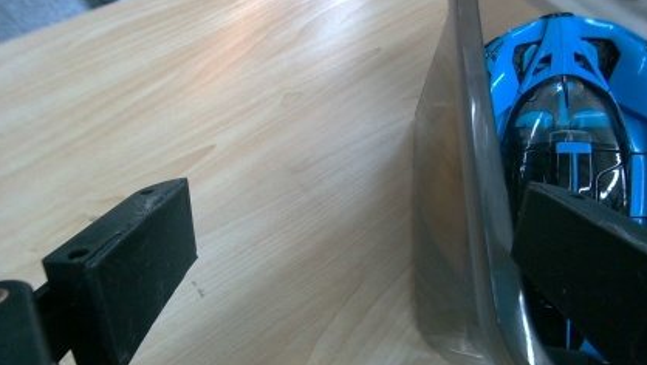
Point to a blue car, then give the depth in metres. column 571, row 113, 0.131 m
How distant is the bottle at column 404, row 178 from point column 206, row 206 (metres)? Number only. can't see any bottle
